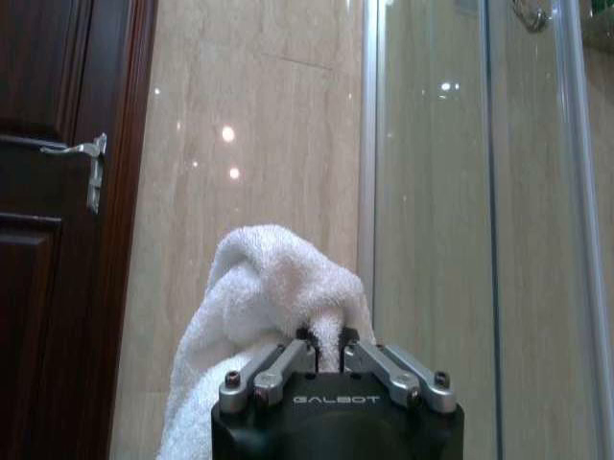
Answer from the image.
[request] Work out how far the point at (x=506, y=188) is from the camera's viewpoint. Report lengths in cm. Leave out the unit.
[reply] 36
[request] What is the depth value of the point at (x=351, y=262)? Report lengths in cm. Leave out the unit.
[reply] 72
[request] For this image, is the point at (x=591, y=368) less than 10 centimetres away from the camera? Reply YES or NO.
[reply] NO
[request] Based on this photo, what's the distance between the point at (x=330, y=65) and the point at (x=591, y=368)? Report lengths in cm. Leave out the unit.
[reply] 66
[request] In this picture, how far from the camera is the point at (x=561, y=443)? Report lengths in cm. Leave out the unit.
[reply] 29
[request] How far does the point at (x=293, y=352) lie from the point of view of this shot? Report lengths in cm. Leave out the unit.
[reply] 15
